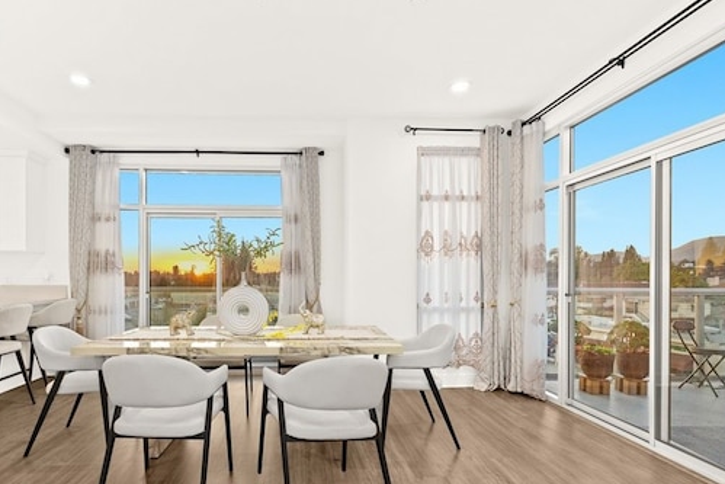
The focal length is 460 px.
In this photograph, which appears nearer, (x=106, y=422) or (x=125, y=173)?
(x=106, y=422)

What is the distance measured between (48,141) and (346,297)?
12.0ft

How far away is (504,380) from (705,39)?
3.14 meters

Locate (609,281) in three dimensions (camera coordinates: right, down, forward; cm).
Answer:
(192, 31, 375)

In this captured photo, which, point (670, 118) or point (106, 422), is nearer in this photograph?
point (106, 422)

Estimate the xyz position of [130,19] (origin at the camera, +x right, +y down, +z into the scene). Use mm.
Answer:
(-1494, -1423, 2863)

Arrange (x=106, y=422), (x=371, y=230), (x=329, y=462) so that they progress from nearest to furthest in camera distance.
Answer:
1. (x=106, y=422)
2. (x=329, y=462)
3. (x=371, y=230)

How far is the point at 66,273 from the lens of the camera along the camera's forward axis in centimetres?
506

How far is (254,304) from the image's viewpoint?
2.92m

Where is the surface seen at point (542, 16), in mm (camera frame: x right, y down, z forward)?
(1126, -1420, 3058)

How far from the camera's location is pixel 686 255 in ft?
9.87

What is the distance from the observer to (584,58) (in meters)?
3.67

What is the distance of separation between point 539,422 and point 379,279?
74.8 inches

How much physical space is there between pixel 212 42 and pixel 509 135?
304cm

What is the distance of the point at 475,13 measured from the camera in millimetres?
2991

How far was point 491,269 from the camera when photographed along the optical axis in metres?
4.70

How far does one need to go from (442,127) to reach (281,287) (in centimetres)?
250

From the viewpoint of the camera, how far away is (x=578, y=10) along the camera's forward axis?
301cm

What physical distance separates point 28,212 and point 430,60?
4456 mm

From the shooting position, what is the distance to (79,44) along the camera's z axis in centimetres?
313

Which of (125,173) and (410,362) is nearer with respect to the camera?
(410,362)

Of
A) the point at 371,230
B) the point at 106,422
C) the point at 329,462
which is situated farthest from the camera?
the point at 371,230

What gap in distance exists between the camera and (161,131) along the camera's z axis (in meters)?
4.81
